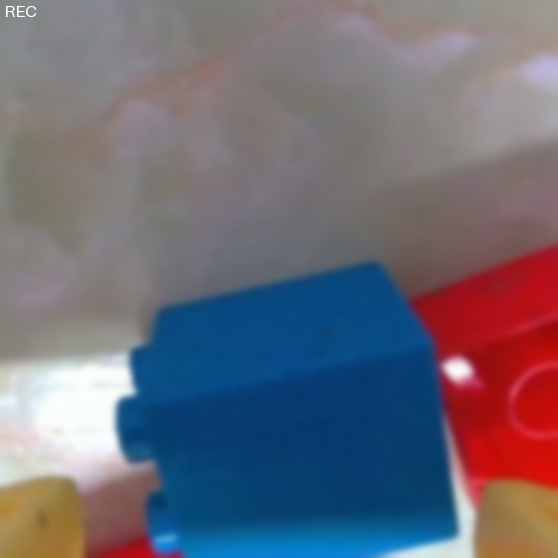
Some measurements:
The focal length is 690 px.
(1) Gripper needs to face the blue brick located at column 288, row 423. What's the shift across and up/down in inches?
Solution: right by 0.1 inches; up by 0.4 inches
